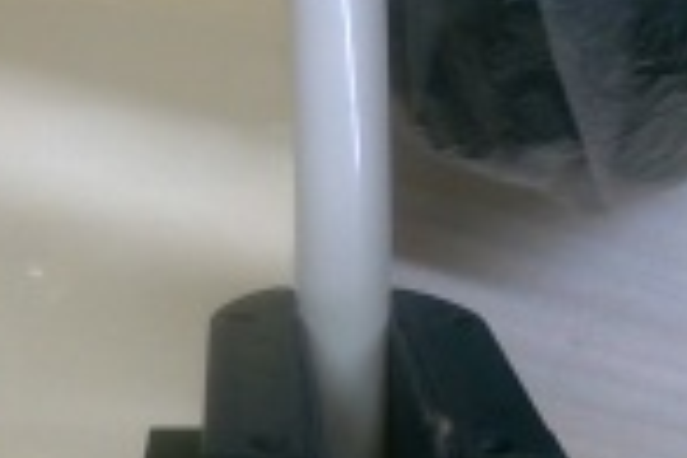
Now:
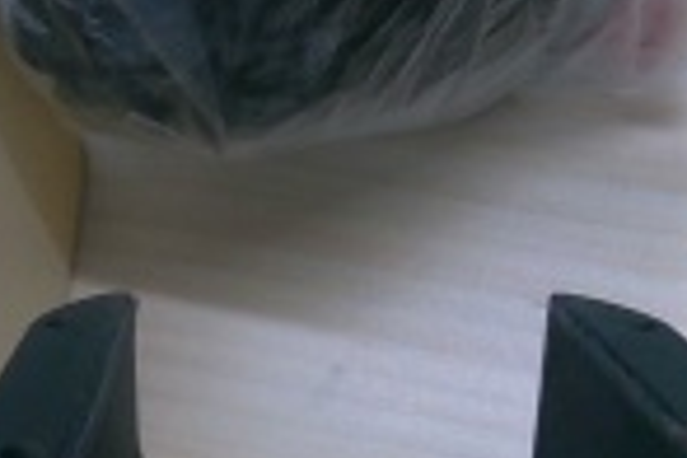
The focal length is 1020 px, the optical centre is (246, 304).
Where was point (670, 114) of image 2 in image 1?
out of view
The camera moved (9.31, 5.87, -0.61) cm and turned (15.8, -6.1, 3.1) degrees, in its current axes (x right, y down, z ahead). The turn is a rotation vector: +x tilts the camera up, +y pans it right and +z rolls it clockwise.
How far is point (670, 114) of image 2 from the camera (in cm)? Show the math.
Match in image 1: out of view, so can't triangulate
Depth by eye ≈ 25.0 cm
